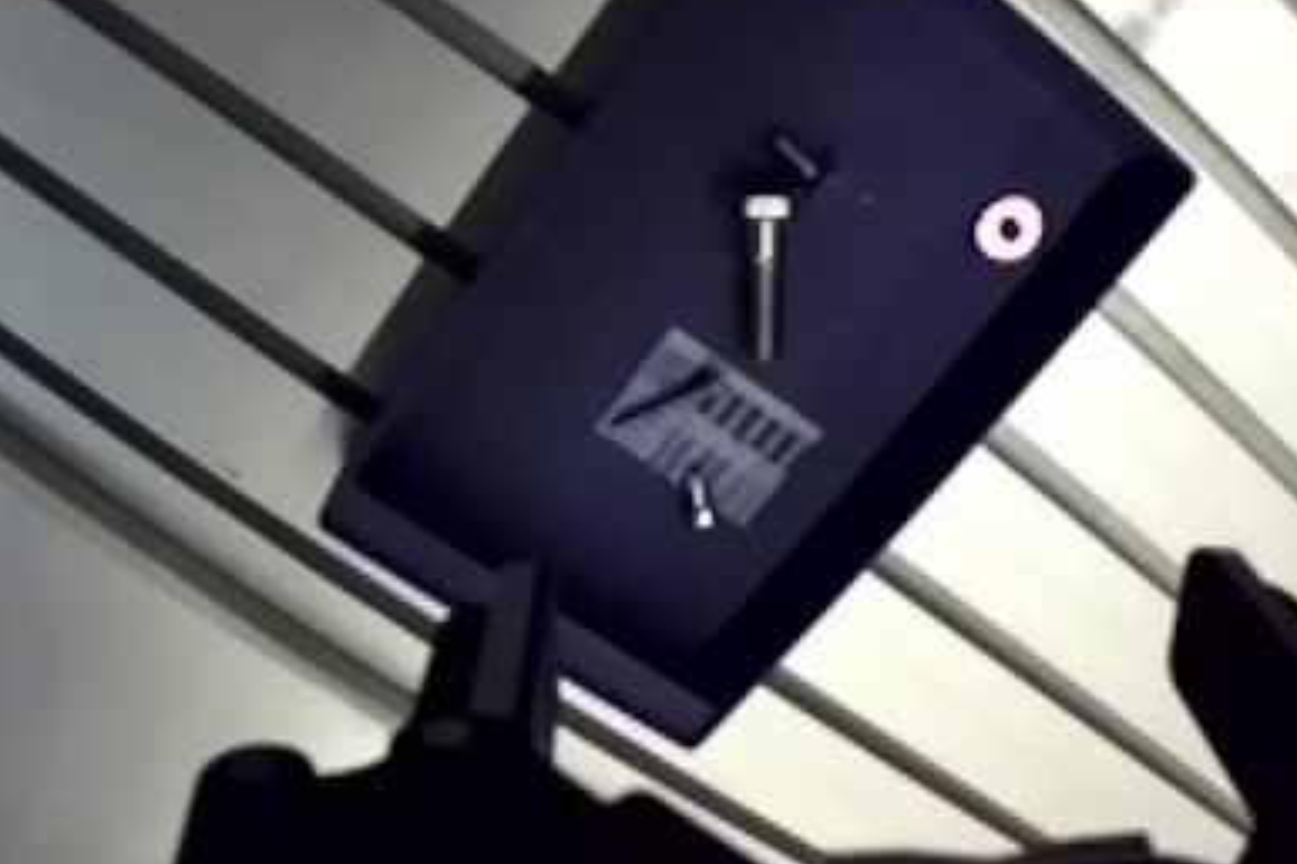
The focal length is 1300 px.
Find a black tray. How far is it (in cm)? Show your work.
Position in the image: (572, 368)
Edges: (554, 176), (955, 465)
Size in the image = √((955 − 554)² + (465 − 176)²) = 494 px
True size ≈ 12.7 cm
Distance from the camera = focal length × true size / size in the image = 1300 × 12.7 / 494 = 33.4 cm
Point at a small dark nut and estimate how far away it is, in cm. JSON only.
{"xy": [798, 149], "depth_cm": 31.1}
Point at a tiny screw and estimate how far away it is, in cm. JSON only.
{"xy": [700, 505], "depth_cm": 35.0}
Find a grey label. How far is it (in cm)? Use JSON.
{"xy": [717, 415], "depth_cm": 34.4}
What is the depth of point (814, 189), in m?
0.311
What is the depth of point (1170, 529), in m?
0.365
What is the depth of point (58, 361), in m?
0.346
